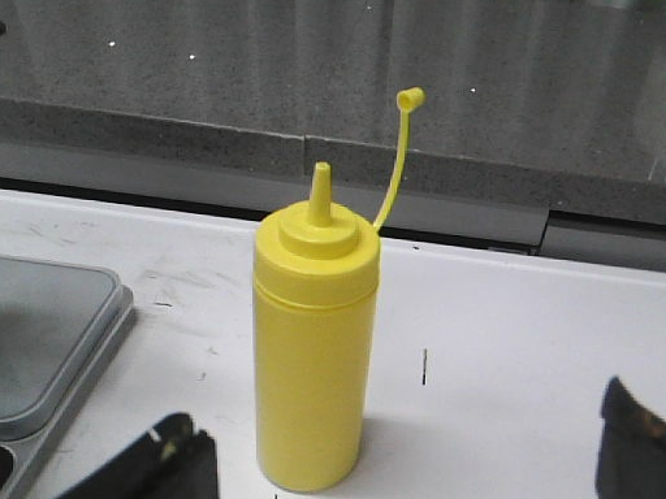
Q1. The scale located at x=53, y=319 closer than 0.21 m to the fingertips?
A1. No

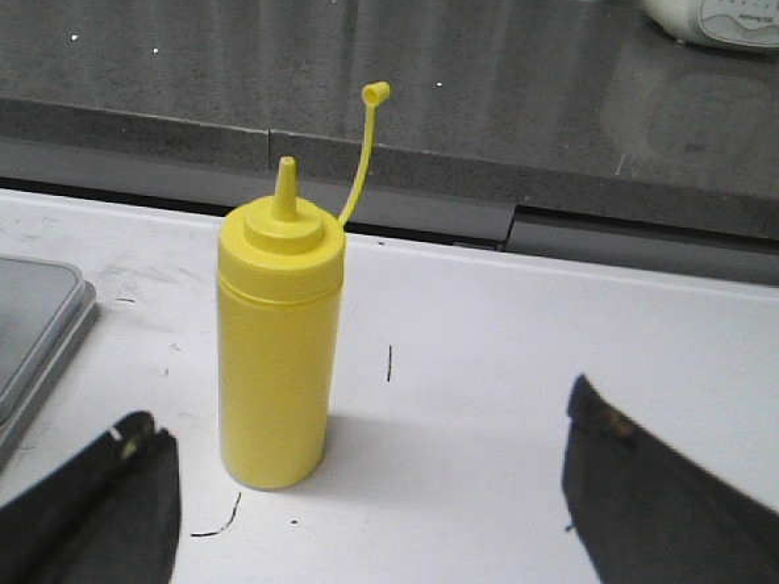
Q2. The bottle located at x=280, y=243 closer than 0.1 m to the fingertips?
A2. No

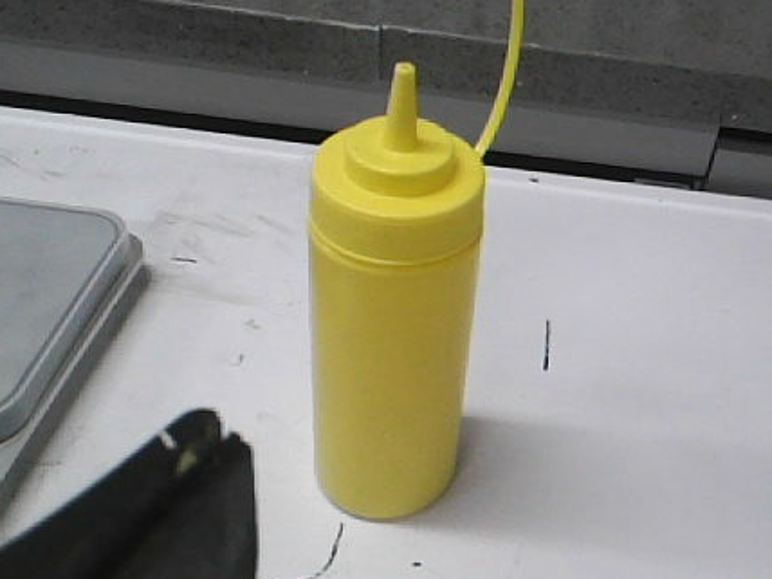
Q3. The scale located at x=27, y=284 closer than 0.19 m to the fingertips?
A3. No

